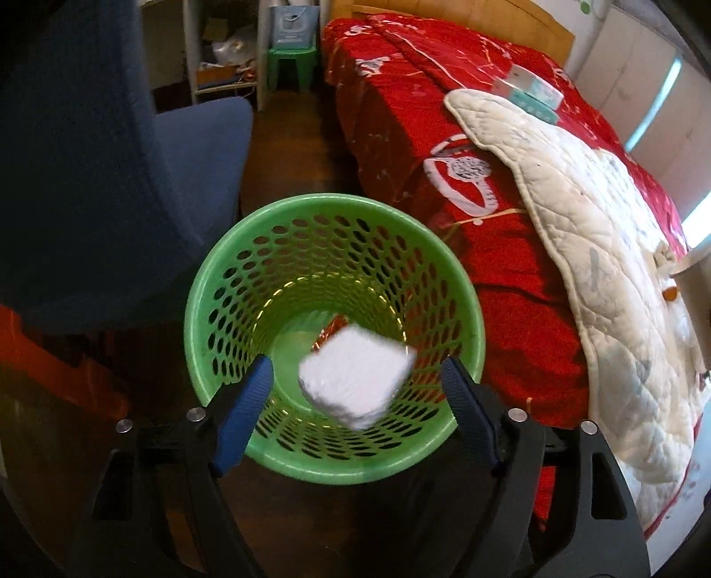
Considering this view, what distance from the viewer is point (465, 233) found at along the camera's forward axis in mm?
310

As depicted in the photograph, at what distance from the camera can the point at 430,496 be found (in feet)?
0.646

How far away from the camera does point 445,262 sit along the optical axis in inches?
10.60

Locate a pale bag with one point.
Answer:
[291,26]

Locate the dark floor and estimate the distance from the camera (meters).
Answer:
(284, 147), 1.011 meters

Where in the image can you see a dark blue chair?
(111, 155)

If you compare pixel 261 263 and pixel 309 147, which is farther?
pixel 309 147

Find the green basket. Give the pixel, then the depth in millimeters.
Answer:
(462, 311), 260 millimeters

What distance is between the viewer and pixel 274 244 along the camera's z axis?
287 mm

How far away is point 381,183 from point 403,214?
321mm

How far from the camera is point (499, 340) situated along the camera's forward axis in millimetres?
253

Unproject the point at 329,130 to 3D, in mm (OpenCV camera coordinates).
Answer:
(-128, -708, 1096)

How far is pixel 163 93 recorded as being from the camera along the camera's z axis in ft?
3.664

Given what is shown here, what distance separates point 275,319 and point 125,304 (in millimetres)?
244

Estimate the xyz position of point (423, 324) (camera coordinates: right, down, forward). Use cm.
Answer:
(8.4, 4.7, 34.0)

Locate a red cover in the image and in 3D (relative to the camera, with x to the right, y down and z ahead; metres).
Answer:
(444,111), at (0.162, -0.329, 0.418)

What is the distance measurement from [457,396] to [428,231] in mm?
207

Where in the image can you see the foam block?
(353,382)

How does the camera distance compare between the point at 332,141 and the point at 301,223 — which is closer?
the point at 301,223

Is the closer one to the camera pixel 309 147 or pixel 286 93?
pixel 309 147

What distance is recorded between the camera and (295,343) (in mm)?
443

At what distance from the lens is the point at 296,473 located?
0.166 metres

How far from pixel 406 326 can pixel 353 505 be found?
1.558 ft
